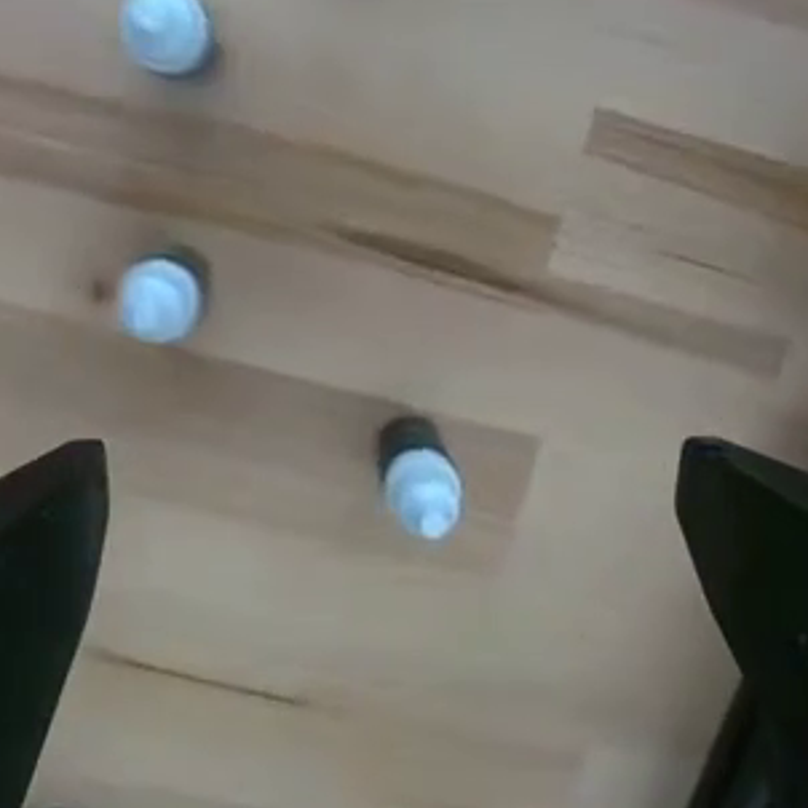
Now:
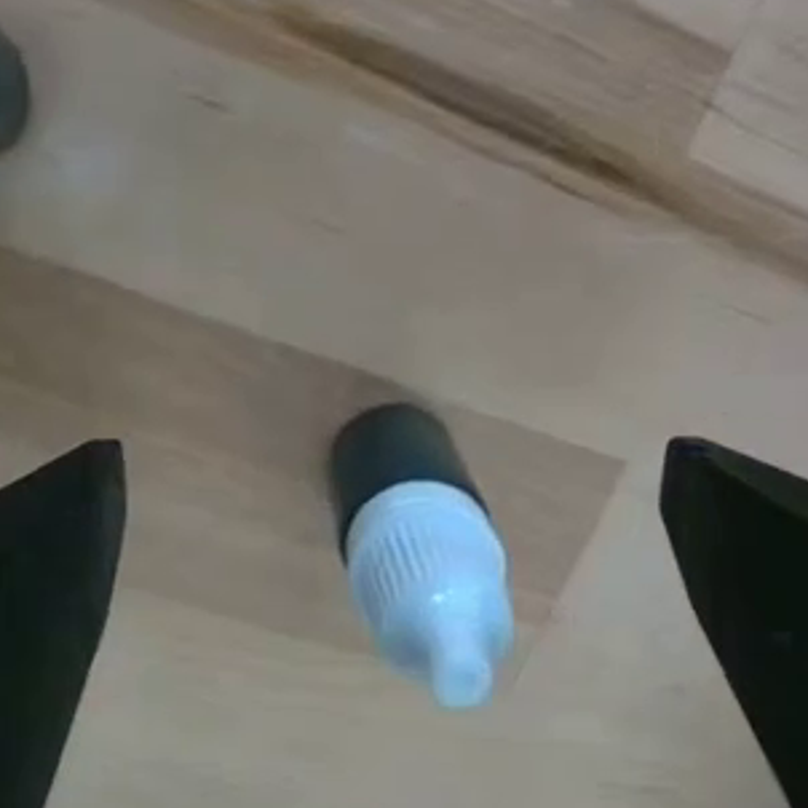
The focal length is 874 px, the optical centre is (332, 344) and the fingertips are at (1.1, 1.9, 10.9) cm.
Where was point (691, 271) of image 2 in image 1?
[560, 331]
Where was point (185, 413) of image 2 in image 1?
[295, 429]
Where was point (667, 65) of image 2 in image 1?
[528, 229]
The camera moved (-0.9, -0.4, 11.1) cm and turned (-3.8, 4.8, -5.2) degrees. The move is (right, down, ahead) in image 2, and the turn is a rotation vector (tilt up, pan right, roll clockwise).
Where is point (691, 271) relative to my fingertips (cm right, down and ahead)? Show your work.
In image 1: (560, 331)
Lens distortion: small
Without the rotation = (560, 331) rotated by (3.8, -4.8, 5.2) degrees = (487, 291)
Shift in x = 487 − 691 = -204 px
Pixels from centre = 487 − 332 = 155 px
Depth = (focal length × move right − pixels from centre × move ahead) / shift = (874 × (-0.9) − 155 × 11.1) / (-204) = (-786.6 − 1720.5) / (-204) = -2507.1 / (-204) = 12.3 cm
Right of the camera = (x − centre x) × depth / focal length = (691 − 332) × 12.3 / 874 = 5.1 cm
Down from the camera = (y − centre y) × depth / focal length = (271 − 344) × 12.3 / 874 = -1.0 cm
From the fingertips = (right, down, depth) − fingertips = (5.1, -1.0, 12.3) − (1.1, 1.9, 10.9) = (4.0, -2.9, 1.4) cm
Between the fingers? no
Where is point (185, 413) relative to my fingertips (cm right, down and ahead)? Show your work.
In image 1: (295, 429)
Lens distortion: small
Without the rotation = (295, 429) rotated by (3.8, -4.8, 5.2) degrees = (217, 364)
Shift in y = 364 − 413 = -49 px
Pixels from centre = 364 − 344 = 20 px
Depth = (focal length × move down − pixels from centre × move ahead) / shift = (874 × (-0.4) − 20 × 11.1) / (-49) = (-349.6 − 222) / (-49) = -571.6 / (-49) = 11.7 cm
Right of the camera = (x − centre x) × depth / focal length = (185 − 332) × 11.7 / 874 = -2.0 cm
Down from the camera = (y − centre y) × depth / focal length = (413 − 344) × 11.7 / 874 = 0.9 cm
From the fingertips = (right, down, depth) − fingertips = (-2.0, 0.9, 11.7) − (1.1, 1.9, 10.9) = (-3.1, -1.0, 0.8) cm
Between the fingers? maybe
